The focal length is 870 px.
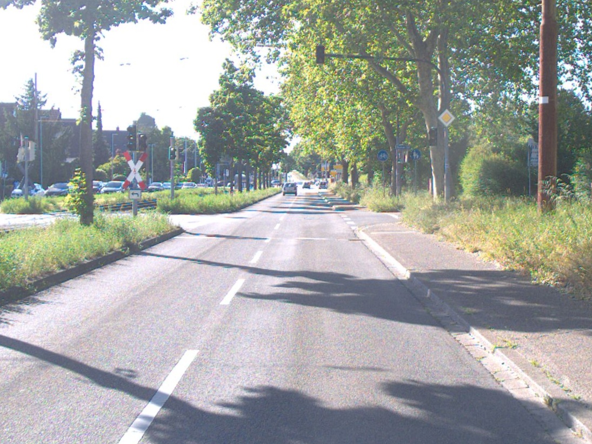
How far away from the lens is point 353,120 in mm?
54400

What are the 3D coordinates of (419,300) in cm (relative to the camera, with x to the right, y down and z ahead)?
(162, 98, 1138)

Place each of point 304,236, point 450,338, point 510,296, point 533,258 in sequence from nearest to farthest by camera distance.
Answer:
point 450,338 < point 510,296 < point 533,258 < point 304,236

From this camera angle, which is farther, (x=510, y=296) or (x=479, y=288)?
(x=479, y=288)

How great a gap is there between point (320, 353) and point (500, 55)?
29530mm

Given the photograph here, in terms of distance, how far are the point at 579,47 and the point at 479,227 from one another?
53.1 feet

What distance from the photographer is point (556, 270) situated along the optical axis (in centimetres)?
1237

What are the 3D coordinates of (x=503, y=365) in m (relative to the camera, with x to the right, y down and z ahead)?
(1.74, 1.15, 7.34)

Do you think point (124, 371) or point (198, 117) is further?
point (198, 117)

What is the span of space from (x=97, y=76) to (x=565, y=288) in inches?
542

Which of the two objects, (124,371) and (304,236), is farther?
(304,236)

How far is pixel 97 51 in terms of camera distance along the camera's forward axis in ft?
70.1

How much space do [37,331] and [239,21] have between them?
906 inches

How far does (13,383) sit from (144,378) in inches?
38.0

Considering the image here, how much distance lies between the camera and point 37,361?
7.53 meters

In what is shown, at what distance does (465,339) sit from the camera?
863cm

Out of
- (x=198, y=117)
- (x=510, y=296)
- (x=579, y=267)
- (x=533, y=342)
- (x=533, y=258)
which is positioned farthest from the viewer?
(x=198, y=117)

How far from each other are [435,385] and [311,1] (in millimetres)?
19587

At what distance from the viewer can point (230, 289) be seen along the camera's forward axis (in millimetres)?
12489

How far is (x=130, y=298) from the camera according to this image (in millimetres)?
11449

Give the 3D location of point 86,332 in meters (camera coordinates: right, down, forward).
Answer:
(-2.10, 1.05, 8.93)

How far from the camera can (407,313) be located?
10.3 m

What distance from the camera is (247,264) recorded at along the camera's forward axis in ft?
53.4
